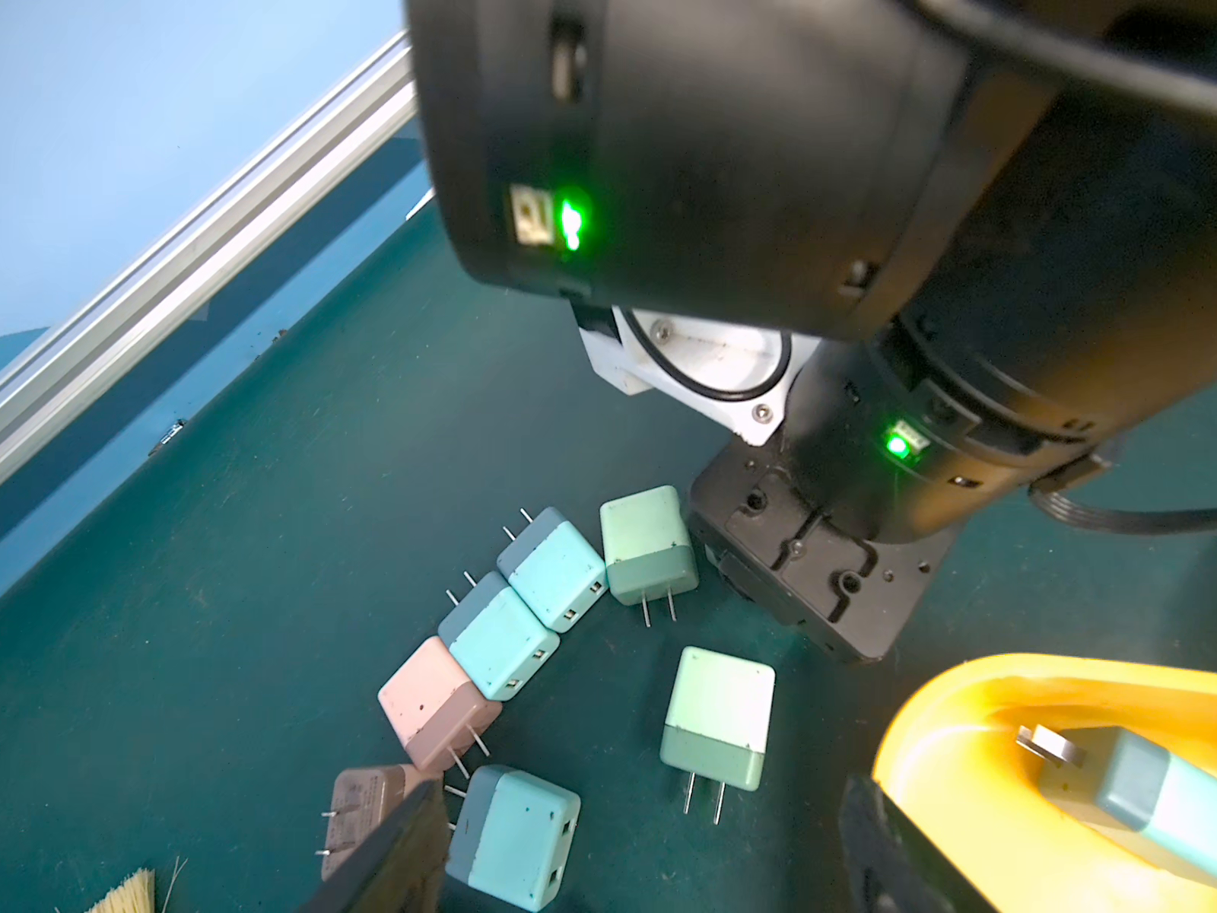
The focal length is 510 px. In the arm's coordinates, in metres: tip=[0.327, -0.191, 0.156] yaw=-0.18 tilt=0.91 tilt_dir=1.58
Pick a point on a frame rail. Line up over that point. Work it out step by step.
Frame rail: at (158, 291)
Where the gripper would land: (716, 751)
Gap right in the image ≈ -0.332 m
Gap up in the image ≈ 0.248 m
Image right, in the arm's axes = (cos(yaw), sin(yaw)) = (cos(-0.18), sin(-0.18)) = (0.984, -0.179)
Image up, in the arm's axes = (-sin(yaw), cos(yaw)) = (0.179, 0.984)
Move = gap right · image right + gap up · image up = -0.332 · (0.984, -0.179) + 0.248 · (0.179, 0.984) = (-0.282, 0.303) m
New position = tip + move = (0.327, -0.191) + (-0.282, 0.303) = (0.045, 0.112) m
Distance to move = √((-0.282)² + 0.303²) = 0.414 m
Lined up to begin with (within 0.02 m)? 0.414 ≥ 0.02, so no
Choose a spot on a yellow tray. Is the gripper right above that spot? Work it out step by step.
Yellow tray: at (972, 797)
Where the gripper would land: (716, 751)
Gap right in the image ≈ 0.093 m
Gap up in the image ≈ -0.016 m
Image right, in the arm's axes = (cos(yaw), sin(yaw)) = (cos(-0.18), sin(-0.18)) = (0.984, -0.179)
Image up, in the arm's axes = (-sin(yaw), cos(yaw)) = (0.179, 0.984)
Move = gap right · image right + gap up · image up = 0.093 · (0.984, -0.179) + (-0.016) · (0.179, 0.984) = (0.089, -0.032) m
New position = tip + move = (0.327, -0.191) + (0.089, -0.032) = (0.416, -0.223) m
Distance to move = √(0.089² + (-0.032)²) = 0.095 m
Lined up (within 0.02 m)? 0.095 ≥ 0.02, so no
